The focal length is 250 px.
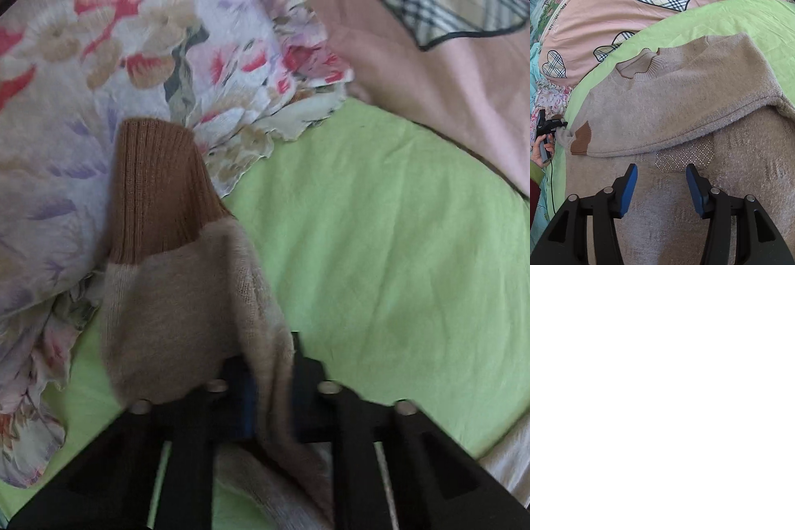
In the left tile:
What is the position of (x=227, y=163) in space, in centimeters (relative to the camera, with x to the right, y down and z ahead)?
(-2.4, -6.6, 15.1)

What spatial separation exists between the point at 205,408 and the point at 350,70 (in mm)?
251

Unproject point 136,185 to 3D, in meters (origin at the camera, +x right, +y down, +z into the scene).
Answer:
(-0.056, -0.035, 0.096)

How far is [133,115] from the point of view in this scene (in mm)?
83

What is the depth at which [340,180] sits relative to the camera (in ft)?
0.478

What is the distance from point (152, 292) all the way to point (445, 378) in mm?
154

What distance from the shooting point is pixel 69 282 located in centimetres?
9.5

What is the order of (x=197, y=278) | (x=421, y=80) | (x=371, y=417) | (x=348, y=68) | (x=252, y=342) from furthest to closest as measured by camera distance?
1. (x=348, y=68)
2. (x=421, y=80)
3. (x=197, y=278)
4. (x=252, y=342)
5. (x=371, y=417)

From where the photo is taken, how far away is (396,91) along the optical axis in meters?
0.155

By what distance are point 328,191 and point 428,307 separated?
0.291 ft

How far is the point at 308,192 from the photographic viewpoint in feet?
0.469

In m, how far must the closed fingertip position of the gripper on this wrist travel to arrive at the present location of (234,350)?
0.035

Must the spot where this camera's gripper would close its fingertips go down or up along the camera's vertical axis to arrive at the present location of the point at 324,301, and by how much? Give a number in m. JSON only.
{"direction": "up", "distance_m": 0.022}

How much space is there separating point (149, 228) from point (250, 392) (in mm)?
83

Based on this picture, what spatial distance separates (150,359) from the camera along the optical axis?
98 mm

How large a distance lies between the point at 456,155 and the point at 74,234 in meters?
0.272

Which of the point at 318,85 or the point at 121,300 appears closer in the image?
the point at 121,300

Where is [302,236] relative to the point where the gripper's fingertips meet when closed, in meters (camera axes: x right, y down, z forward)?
(0.016, -0.054, 0.002)

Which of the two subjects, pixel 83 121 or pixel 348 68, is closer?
pixel 83 121

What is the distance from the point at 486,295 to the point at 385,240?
8.2 centimetres

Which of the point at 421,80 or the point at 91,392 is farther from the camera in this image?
the point at 421,80

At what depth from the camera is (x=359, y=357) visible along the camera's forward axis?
0.345 feet

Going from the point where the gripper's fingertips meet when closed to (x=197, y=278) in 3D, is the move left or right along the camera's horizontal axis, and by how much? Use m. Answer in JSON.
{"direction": "left", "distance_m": 0.034}

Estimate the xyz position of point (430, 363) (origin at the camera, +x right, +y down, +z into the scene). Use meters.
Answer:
(0.084, 0.050, 0.100)

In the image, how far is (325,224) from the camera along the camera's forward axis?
13.4 cm

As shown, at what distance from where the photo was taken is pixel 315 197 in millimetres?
141

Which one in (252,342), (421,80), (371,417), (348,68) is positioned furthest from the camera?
(348,68)
